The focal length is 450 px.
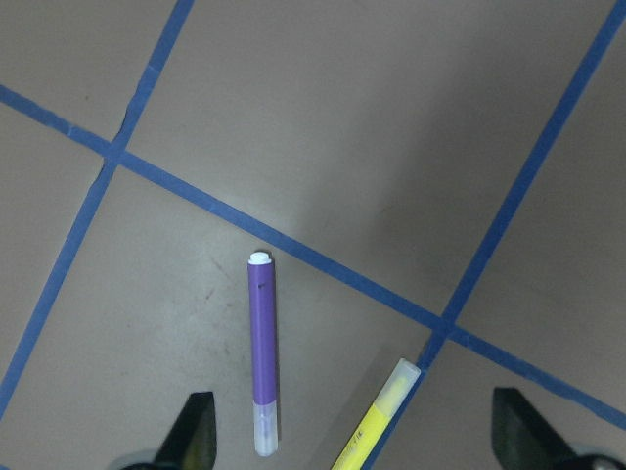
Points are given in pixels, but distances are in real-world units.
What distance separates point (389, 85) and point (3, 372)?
0.321m

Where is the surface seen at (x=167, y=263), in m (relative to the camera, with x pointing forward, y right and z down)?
(0.299, -0.097, 0.018)

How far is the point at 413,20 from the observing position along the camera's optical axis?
0.912 feet

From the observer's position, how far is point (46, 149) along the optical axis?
0.955ft

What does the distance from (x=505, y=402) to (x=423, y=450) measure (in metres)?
0.200

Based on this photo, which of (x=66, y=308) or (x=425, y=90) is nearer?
(x=425, y=90)

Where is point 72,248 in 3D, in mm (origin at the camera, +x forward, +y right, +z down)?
(298, -160, 7)

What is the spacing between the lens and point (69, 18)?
28.1cm

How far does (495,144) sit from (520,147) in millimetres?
16

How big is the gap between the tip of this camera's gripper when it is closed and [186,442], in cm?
6.4

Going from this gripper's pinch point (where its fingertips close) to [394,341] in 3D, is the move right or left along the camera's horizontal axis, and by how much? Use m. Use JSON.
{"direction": "right", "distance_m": 0.040}

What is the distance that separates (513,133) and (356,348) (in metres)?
0.170

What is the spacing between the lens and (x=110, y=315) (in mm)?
303

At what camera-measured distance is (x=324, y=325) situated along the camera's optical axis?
0.988 ft

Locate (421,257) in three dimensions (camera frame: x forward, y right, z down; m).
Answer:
(0.294, 0.068, 0.013)

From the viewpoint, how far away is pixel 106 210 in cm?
29.5

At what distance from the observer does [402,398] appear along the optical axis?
29.7 centimetres

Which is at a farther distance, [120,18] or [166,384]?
[166,384]

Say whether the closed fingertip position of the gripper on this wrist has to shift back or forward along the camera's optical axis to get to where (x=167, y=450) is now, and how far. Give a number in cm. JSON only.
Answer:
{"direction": "back", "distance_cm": 4.9}

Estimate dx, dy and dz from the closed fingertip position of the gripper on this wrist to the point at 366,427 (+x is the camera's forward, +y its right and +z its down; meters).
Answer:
(0.139, 0.021, 0.068)

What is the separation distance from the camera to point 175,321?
0.303 m

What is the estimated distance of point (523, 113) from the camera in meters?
0.282

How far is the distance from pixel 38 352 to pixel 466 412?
11.51 inches

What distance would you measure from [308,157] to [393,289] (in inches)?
4.02
